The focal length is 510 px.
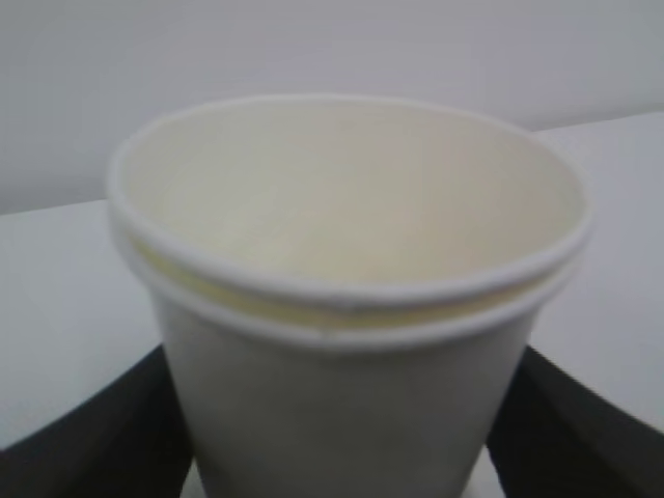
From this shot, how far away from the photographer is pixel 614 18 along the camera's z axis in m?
0.383

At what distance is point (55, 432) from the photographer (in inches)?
2.87

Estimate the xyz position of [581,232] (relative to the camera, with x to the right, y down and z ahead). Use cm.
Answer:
(11.6, 0.0, 24.0)

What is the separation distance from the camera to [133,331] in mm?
173

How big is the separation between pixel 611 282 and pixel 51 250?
0.233 meters

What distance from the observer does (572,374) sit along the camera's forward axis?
0.542 feet

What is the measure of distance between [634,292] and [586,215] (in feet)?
0.192

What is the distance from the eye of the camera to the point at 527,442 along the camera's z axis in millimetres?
87

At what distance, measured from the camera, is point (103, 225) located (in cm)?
23.6

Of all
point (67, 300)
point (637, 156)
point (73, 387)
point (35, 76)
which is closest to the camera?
point (73, 387)

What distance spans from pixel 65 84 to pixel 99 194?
0.060m

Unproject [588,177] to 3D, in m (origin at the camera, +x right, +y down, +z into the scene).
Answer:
(0.154, -0.032, 0.308)

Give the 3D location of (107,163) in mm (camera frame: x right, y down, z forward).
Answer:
(-119, -36, 272)

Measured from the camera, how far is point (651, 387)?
0.530 feet

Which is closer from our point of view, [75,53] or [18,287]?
[18,287]

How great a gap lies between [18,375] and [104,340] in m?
0.025

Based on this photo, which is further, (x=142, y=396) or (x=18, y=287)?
(x=18, y=287)

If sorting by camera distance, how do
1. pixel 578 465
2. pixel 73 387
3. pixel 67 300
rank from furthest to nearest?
pixel 67 300 → pixel 73 387 → pixel 578 465

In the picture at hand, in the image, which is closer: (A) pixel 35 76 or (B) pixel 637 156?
(A) pixel 35 76

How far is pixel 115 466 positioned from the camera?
0.073 meters

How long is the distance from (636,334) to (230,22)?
22.9cm

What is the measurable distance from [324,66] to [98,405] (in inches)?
9.93

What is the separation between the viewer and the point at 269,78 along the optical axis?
0.287 meters
